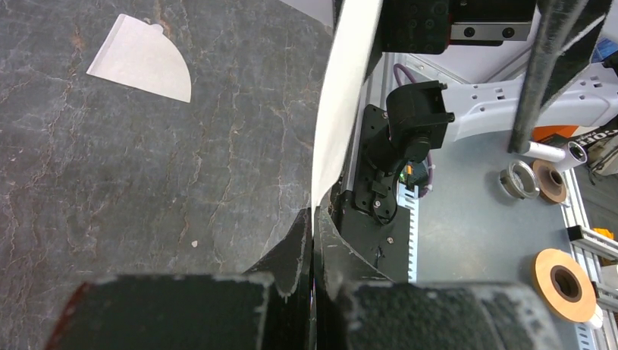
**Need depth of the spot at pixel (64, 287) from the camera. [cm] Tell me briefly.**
30.4cm.

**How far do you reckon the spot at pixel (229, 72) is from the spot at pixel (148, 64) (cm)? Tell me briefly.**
Just about 10.7cm.

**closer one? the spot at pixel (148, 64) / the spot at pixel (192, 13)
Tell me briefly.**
The spot at pixel (148, 64), I think.

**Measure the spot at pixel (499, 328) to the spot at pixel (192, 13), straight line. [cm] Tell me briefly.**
I'd say 57.2cm.

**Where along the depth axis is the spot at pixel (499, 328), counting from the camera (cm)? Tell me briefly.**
Around 3.0cm.

